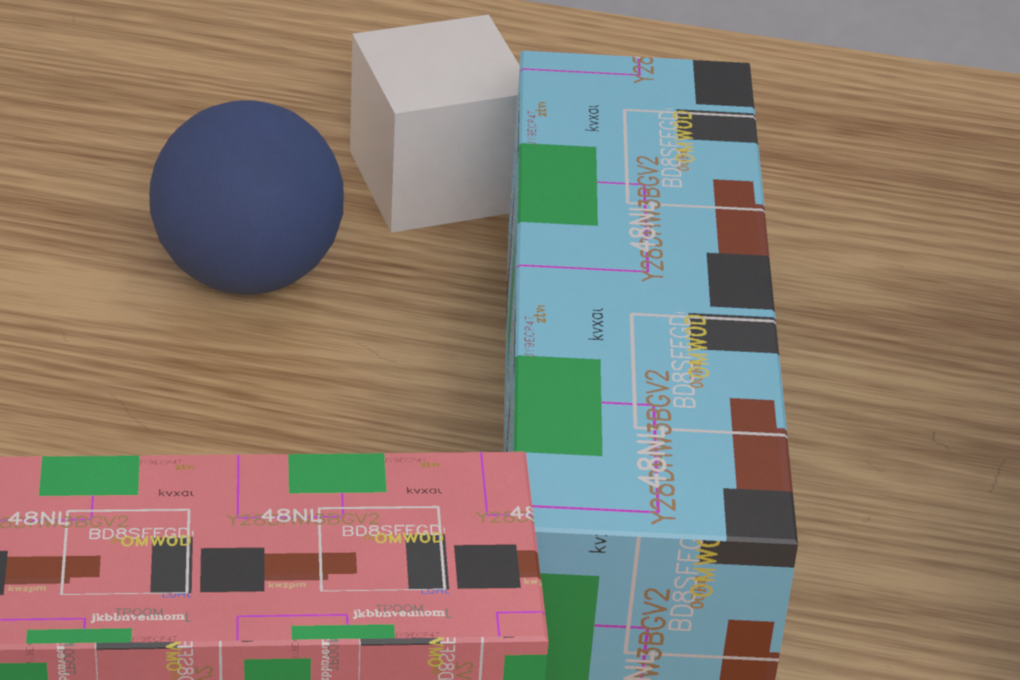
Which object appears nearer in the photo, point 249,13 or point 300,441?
point 300,441

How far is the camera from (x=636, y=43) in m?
0.918

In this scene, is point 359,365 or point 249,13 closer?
point 359,365

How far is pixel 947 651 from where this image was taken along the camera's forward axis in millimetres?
703

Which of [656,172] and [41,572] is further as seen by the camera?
[656,172]

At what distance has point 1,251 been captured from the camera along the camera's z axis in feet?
2.661

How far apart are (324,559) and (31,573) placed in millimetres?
61

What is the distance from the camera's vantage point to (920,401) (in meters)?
0.780

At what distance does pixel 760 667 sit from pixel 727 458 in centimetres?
5.2

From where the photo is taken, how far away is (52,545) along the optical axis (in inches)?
22.33

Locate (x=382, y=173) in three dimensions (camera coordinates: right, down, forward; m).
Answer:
(-0.039, -0.051, 0.826)

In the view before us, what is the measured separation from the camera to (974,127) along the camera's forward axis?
0.890 metres

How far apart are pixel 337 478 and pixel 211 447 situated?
16.7 centimetres

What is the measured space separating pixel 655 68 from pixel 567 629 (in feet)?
0.656

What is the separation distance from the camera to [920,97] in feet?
2.959

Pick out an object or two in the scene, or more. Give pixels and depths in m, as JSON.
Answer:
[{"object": "ball", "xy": [246, 197], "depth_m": 0.763}, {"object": "box", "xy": [648, 369], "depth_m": 0.678}]

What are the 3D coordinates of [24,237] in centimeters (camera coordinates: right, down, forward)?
(-14.6, -3.1, 81.7)

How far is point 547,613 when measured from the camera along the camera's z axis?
25.54 inches
